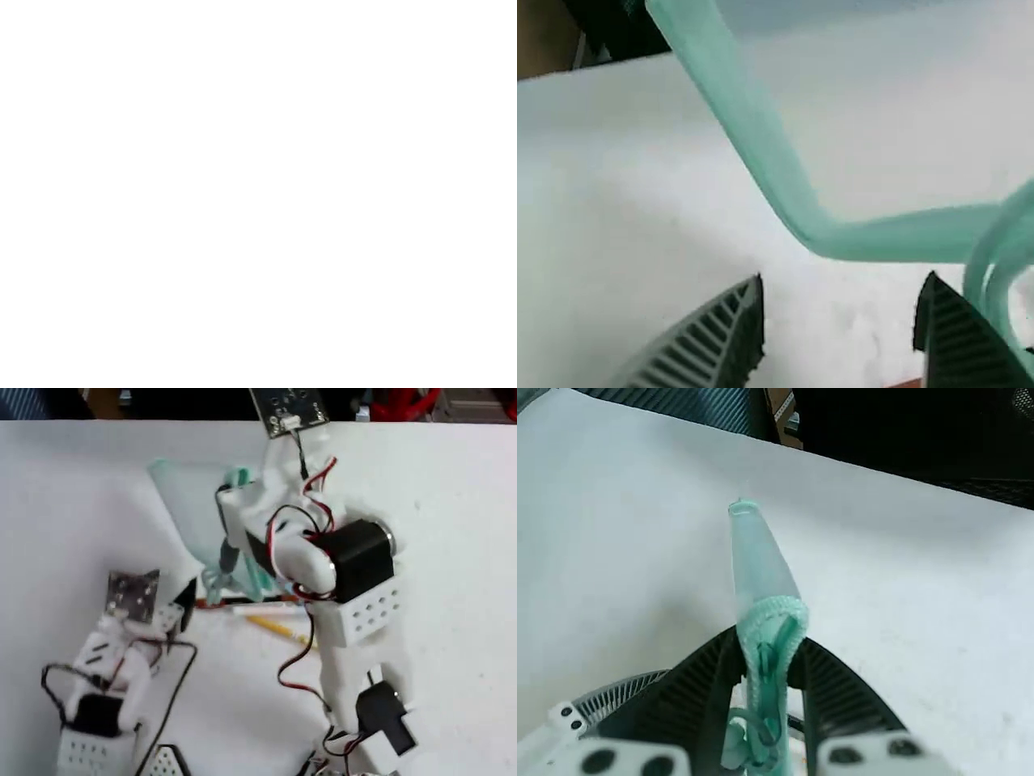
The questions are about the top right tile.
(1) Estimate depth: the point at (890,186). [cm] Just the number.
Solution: 30
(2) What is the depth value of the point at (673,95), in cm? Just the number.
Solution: 39
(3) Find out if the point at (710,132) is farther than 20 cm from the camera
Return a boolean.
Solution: true
